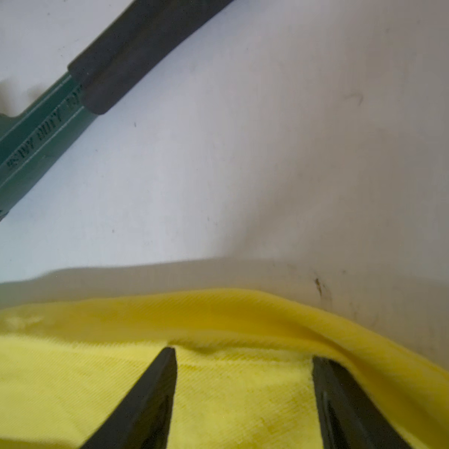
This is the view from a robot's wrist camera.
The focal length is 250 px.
(1) State the distance between the gripper fingertips and the spot @ x=33, y=143. Tell me briefly.
Solution: Around 0.145 m to the spot @ x=33, y=143.
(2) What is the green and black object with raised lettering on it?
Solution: It looks like a tool with a green body and a black grip, though only part of it is in view.
(3) The spot @ x=33, y=381 sits on which side of the fingers, left or right? Tell me briefly.
Solution: The answer is left.
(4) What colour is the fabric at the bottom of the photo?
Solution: Bright yellow
(5) Quick check: fingertips to the spot @ x=33, y=381, along the approach axis, how far? Tell me briefly.
Solution: Looks like 0.031 m.
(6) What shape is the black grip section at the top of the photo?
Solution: It is long and straight, like a narrow bar.
